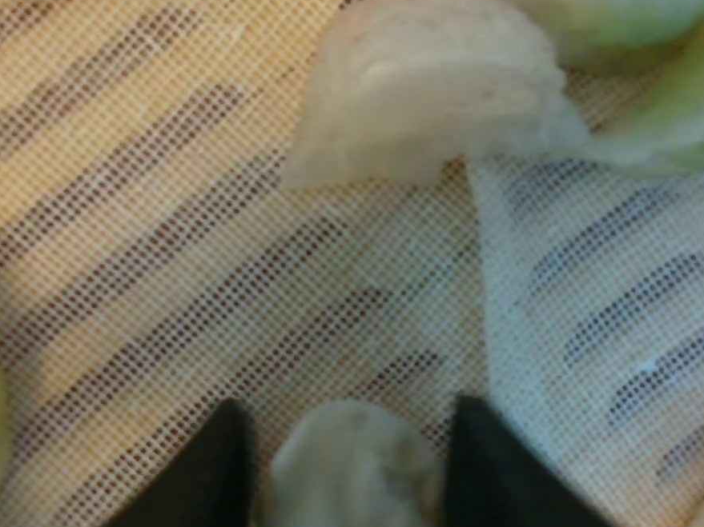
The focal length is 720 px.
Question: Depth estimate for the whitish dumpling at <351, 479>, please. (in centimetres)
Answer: 11 centimetres.

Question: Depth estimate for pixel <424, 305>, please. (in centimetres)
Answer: 12 centimetres.

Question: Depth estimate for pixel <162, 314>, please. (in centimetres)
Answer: 12 centimetres.

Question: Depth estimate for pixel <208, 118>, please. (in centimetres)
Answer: 12 centimetres.

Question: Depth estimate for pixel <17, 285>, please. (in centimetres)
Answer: 11 centimetres.

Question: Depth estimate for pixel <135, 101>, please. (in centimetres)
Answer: 11 centimetres.

